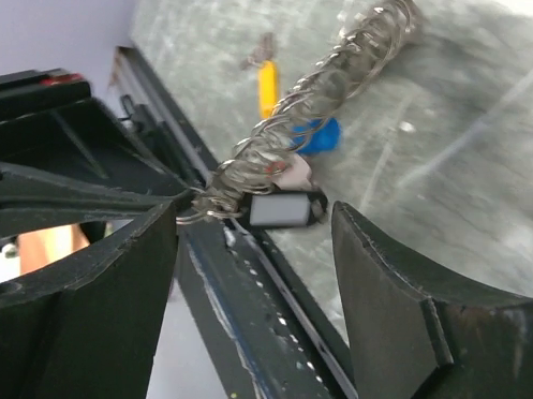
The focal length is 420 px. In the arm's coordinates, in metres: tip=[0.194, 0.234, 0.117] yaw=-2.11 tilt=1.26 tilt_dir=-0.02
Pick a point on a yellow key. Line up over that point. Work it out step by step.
Yellow key: pixel (267, 74)
Spot straight below the gripper: (444, 208)
Offset right in the image ≈ -0.148 m
Offset up in the image ≈ 0.105 m
Image right, in the arm's axes = (cos(yaw), sin(yaw)) = (cos(-2.11), sin(-2.11)) = (-0.513, -0.858)
Image up, in the arm's axes = (-sin(yaw), cos(yaw)) = (0.858, -0.513)
Move = offset right × image right + offset up × image up = -0.148 × (-0.513, -0.858) + 0.105 × (0.858, -0.513) = (0.166, 0.073) m
Goal = tip + move = (0.194, 0.234) + (0.166, 0.073) = (0.360, 0.307) m
Length of the move = √(0.166² + 0.073²) = 0.181 m
Already lined up (within 0.02 m)? 0.181 ≥ 0.02, so no
